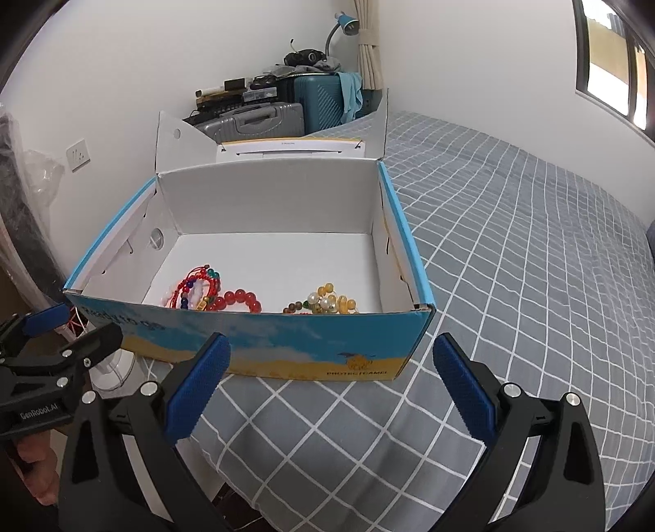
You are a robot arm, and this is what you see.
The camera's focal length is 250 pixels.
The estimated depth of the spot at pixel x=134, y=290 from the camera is 0.261 meters.
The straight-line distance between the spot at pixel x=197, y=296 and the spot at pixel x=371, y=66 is 1.230 meters.
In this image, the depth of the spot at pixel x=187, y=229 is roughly 0.368 meters.
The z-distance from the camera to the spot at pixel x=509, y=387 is 0.063 meters.
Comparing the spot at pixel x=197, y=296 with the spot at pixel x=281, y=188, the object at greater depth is the spot at pixel x=281, y=188.
